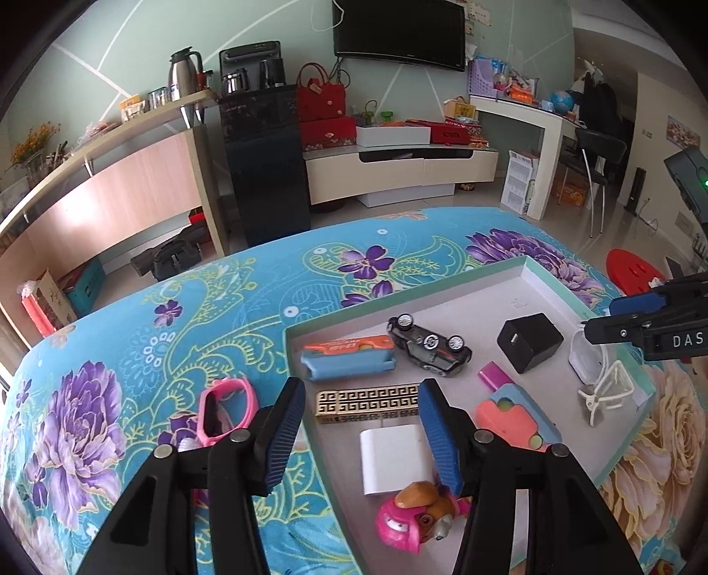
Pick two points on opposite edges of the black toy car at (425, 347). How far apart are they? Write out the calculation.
Physical size ≈ 2.7 cm
Edges: (418, 365), (432, 332)
Apparent size = √((432 − 418)² + (365 − 332)²) = 36 px
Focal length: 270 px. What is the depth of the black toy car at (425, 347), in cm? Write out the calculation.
Distance from the camera = focal length × physical size / apparent size = 270 × 2.7 / 36 = 20.2 cm
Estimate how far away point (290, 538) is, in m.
0.125
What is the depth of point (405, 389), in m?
0.187
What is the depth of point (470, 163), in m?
1.410
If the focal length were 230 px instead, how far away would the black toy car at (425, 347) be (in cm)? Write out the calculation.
Distance from the camera = focal length × physical size / apparent size = 230 × 2.7 / 36 = 17.2 cm
